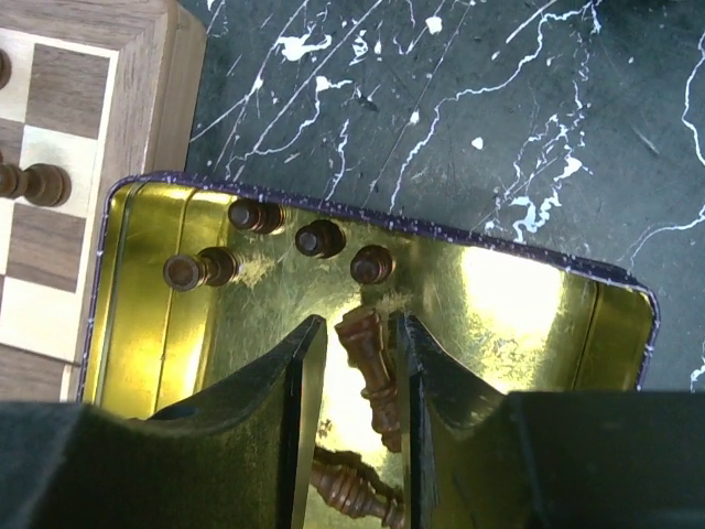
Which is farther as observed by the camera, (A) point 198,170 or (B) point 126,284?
(A) point 198,170

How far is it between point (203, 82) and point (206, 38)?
1.7 cm

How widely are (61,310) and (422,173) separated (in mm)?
152

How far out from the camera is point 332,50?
0.191m

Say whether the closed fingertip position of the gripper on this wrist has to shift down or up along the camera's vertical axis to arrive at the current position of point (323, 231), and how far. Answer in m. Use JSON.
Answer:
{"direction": "up", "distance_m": 0.031}

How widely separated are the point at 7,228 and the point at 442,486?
0.201 metres

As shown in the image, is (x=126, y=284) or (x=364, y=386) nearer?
(x=126, y=284)

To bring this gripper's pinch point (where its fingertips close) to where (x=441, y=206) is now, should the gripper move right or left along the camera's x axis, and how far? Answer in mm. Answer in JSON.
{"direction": "right", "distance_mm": 34}

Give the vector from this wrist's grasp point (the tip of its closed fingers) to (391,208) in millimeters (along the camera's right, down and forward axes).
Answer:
(14, -42, 43)

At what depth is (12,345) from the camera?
0.198m

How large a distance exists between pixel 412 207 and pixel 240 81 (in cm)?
8.7

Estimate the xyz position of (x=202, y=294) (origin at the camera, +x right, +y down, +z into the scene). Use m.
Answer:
(-0.062, 0.013, 0.203)

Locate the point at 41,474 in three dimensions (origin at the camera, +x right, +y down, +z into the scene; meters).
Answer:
(-0.021, 0.014, 0.034)

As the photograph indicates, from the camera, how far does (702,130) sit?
170mm

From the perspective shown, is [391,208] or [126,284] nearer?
[126,284]

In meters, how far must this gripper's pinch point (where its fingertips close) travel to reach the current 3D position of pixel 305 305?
0.052

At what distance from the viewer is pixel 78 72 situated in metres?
0.183

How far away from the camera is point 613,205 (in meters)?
0.178

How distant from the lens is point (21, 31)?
18.6 centimetres

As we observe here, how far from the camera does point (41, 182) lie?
178 millimetres

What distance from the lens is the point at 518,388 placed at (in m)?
0.185

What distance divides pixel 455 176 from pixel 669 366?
0.370 feet

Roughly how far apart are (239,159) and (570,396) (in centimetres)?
18.7

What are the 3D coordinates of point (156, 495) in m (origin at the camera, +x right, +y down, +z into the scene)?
(-0.020, 0.024, 0.050)

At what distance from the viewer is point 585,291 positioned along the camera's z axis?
0.581 feet
